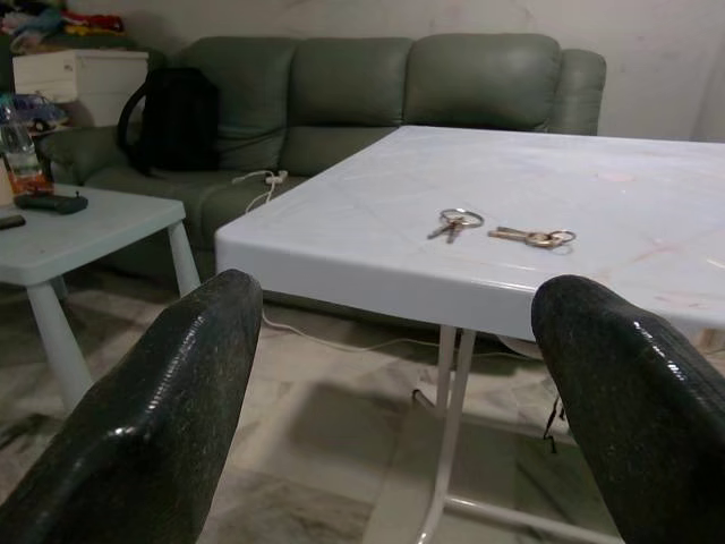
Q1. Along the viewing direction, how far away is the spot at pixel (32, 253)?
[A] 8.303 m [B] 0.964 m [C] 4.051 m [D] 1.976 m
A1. [B] 0.964 m

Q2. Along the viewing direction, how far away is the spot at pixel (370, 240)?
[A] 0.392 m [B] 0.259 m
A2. [A] 0.392 m

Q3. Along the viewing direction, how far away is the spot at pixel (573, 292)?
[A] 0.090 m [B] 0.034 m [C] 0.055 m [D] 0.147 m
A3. [A] 0.090 m

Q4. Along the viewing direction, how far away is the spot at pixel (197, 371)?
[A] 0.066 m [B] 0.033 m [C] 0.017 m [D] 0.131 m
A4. [A] 0.066 m

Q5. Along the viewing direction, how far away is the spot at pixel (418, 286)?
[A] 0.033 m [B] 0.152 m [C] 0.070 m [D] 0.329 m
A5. [D] 0.329 m

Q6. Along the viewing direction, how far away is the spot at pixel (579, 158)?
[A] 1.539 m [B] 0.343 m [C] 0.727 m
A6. [C] 0.727 m

